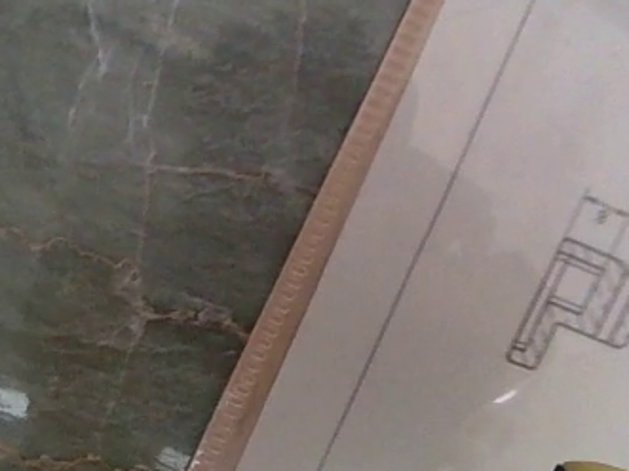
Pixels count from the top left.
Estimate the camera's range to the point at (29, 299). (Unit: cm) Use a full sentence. The camera's distance to the point at (29, 299) comes out to 10.9 centimeters.
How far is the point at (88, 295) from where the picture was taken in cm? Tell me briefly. The point at (88, 295) sits 11.0 centimeters from the camera.
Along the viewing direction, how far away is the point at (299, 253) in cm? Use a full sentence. Looking through the camera, the point at (299, 253) is about 11.1 centimeters away.
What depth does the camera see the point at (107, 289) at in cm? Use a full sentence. By my estimate, the point at (107, 289) is 11.0 centimeters from the camera.
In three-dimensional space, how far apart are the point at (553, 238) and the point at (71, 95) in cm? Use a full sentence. Going straight from the point at (553, 238) to the point at (71, 95) covers 7.3 centimeters.
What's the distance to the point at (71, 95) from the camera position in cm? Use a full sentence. Seen from the camera, the point at (71, 95) lies at a depth of 10.4 centimeters.
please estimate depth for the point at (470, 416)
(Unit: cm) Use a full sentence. The estimated depth of the point at (470, 416) from the camera is 11.7 centimeters.
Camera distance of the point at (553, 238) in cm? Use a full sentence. In this image, the depth of the point at (553, 238) is roughly 11.2 centimeters.
